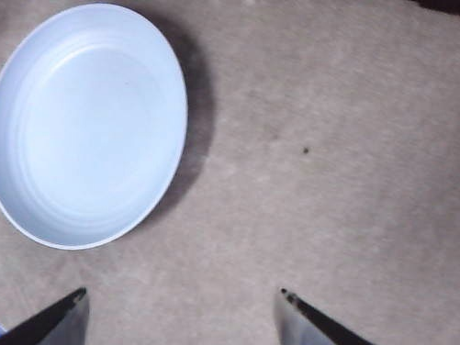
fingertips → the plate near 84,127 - 26.7 cm.
